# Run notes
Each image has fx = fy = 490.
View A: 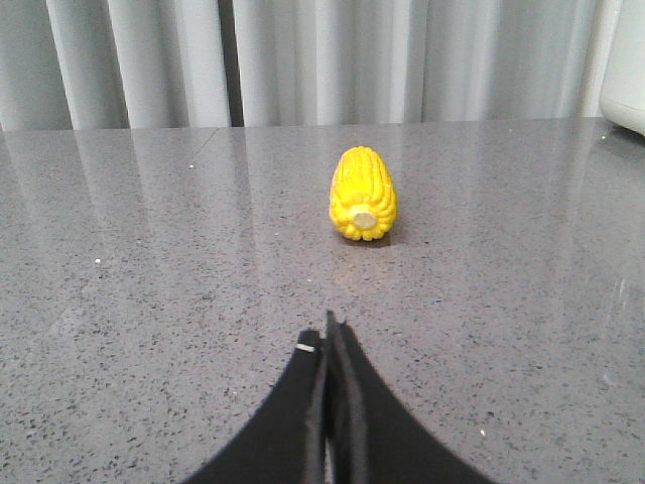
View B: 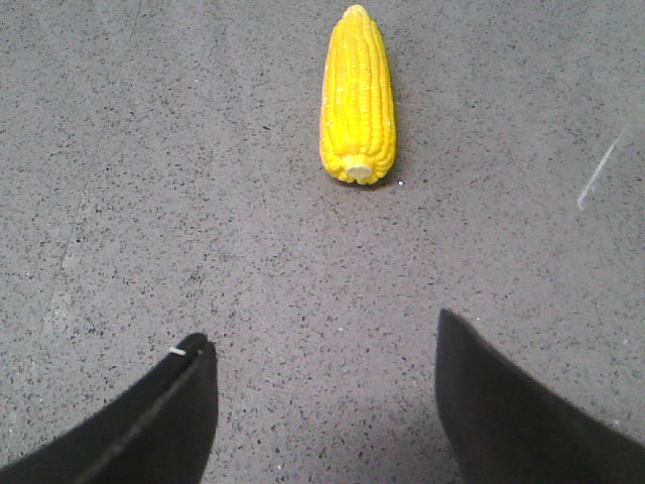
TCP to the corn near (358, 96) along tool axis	248 millimeters.
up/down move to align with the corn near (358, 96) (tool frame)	Up by 38 millimeters.
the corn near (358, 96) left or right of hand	Right.
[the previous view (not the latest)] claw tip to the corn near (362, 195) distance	252 millimeters.
